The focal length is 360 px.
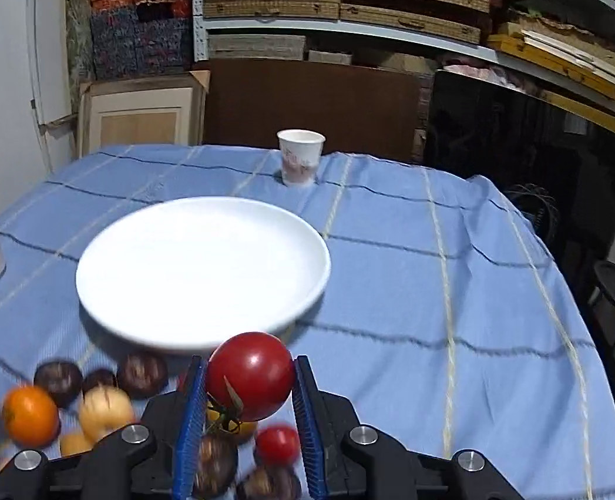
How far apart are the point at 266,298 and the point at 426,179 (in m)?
0.46

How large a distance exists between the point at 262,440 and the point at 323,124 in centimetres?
128.7

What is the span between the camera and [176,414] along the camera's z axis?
0.08m

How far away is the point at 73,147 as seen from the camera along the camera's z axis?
1456 mm

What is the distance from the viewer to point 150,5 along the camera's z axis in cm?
133.3

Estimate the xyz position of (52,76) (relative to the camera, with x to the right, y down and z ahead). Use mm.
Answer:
(-1101, -824, 1194)

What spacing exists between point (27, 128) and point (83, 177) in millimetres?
1041

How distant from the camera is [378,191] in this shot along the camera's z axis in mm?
601

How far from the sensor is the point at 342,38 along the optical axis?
126.6 cm

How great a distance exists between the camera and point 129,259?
0.37m

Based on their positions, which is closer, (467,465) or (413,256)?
(467,465)

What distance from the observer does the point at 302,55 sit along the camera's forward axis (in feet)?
4.21

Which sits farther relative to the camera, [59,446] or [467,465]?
[59,446]

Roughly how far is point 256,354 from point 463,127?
1316 millimetres

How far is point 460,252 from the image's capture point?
1.487 feet

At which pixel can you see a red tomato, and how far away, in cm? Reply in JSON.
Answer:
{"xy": [252, 376], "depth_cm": 10.4}

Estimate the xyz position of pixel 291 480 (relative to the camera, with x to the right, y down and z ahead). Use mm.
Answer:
(-5, 139, 188)

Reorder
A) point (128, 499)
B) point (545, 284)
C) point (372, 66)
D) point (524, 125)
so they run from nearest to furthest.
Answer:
point (128, 499)
point (545, 284)
point (524, 125)
point (372, 66)
